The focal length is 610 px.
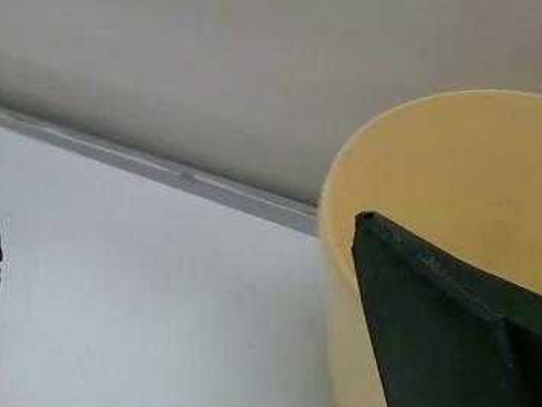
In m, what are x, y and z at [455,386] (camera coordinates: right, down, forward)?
(0.027, 0.027, 0.098)

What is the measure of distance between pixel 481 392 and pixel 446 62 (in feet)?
1.58

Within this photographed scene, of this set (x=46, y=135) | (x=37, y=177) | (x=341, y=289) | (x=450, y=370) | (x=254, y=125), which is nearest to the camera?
(x=450, y=370)

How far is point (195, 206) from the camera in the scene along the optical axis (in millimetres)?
711

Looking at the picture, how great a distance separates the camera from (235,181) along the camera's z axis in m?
0.75

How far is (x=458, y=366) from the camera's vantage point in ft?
0.32

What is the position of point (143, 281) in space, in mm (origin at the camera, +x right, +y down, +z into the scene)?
(-136, 83, 642)

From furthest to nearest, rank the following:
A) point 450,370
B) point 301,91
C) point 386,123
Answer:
point 301,91 > point 386,123 > point 450,370

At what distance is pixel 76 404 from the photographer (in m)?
0.55

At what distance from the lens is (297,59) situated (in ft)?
1.95

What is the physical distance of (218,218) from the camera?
697 millimetres

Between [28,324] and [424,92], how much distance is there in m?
0.45

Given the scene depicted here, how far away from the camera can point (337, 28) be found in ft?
1.81

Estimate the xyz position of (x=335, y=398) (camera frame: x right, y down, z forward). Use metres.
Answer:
(0.053, 0.165, 0.542)

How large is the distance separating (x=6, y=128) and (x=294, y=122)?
0.43 m

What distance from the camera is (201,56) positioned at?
2.117ft

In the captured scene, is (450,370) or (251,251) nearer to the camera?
(450,370)

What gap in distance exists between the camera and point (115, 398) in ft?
1.83

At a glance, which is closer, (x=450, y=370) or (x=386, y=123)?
(x=450, y=370)

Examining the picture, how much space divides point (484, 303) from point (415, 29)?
46.6cm

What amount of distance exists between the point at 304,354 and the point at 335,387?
6.3 centimetres

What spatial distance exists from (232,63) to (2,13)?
0.34 m

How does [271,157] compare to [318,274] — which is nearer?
[318,274]
